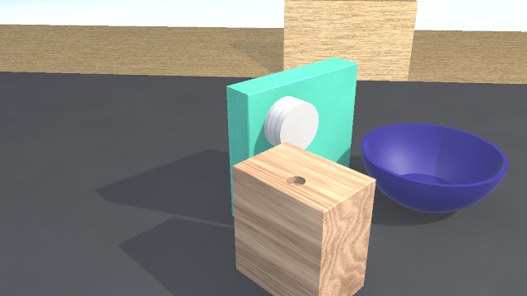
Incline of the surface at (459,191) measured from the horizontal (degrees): 80°
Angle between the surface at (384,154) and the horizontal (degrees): 58°
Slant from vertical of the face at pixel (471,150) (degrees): 21°
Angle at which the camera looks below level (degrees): 26°
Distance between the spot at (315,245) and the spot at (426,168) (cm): 20 centimetres
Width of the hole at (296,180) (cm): 1 centimetre
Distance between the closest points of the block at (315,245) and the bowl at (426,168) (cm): 7 centimetres
